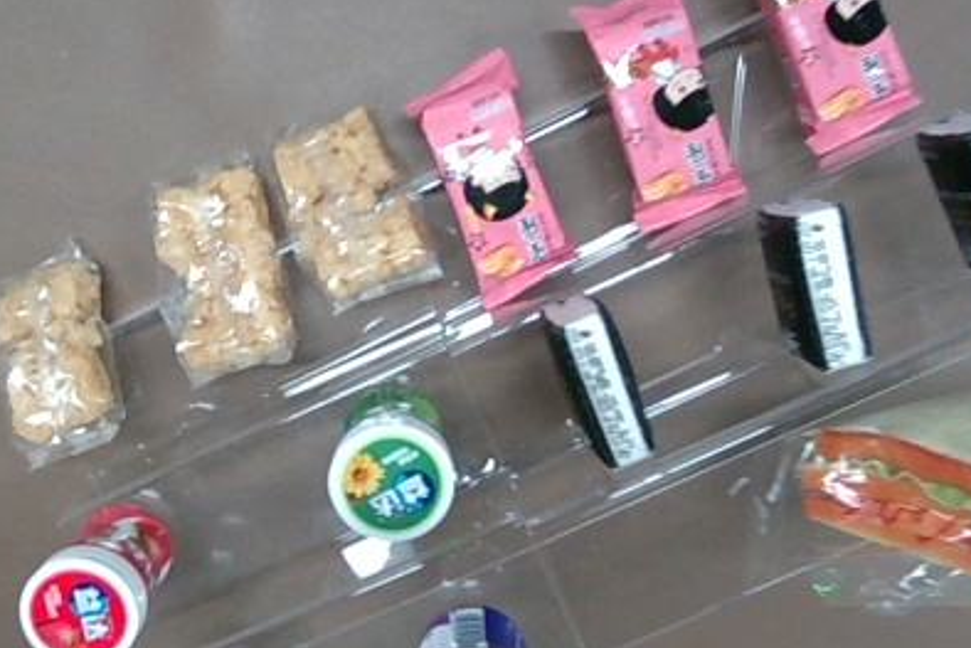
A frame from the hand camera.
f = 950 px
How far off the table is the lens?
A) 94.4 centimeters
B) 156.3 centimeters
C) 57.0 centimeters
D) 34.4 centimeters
C) 57.0 centimeters
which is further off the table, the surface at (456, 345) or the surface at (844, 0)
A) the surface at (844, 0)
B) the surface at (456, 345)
A) the surface at (844, 0)
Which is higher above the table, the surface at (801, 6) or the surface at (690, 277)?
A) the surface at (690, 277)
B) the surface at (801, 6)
B) the surface at (801, 6)
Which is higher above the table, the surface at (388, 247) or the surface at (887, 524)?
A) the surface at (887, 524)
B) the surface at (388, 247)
A) the surface at (887, 524)
